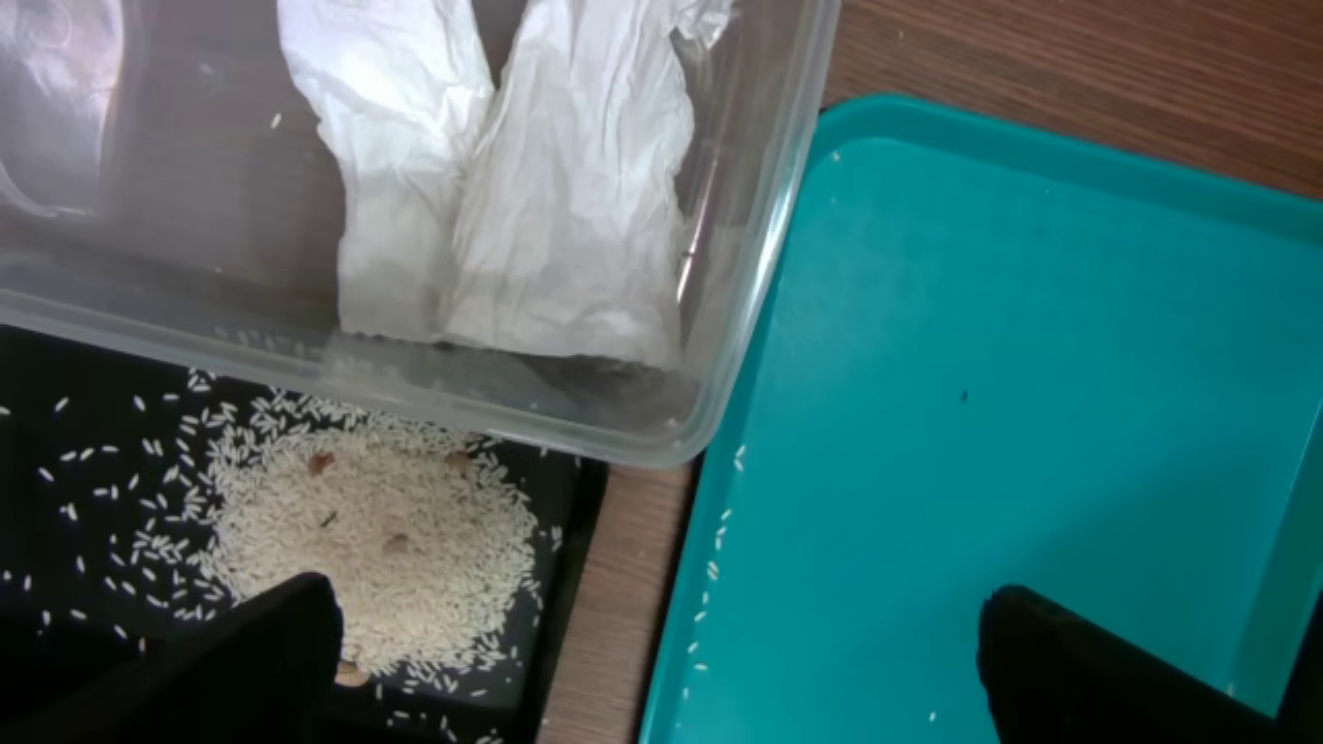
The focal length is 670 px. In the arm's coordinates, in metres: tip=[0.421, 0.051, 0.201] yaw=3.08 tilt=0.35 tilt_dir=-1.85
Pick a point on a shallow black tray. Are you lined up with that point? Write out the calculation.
Shallow black tray: pixel (52, 368)
Where the gripper would land: (632, 449)
Offset right in the image ≈ -0.238 m
Offset up in the image ≈ 0.014 m
Image right, in the arm's axes = (cos(yaw), sin(yaw)) = (cos(3.08), sin(3.08)) = (-0.998, 0.062)
Image up, in the arm's axes = (-sin(yaw), cos(yaw)) = (-0.062, -0.998)
Move = offset right × image right + offset up × image up = -0.238 × (-0.998, 0.062) + 0.014 × (-0.062, -0.998) = (0.237, -0.029) m
Goal = tip + move = (0.421, 0.051) + (0.237, -0.029) = (0.658, 0.022) m
Distance to move = √(0.237² + (-0.029)²) = 0.239 m
Lined up (within 0.02 m)? 0.239 ≥ 0.02, so no
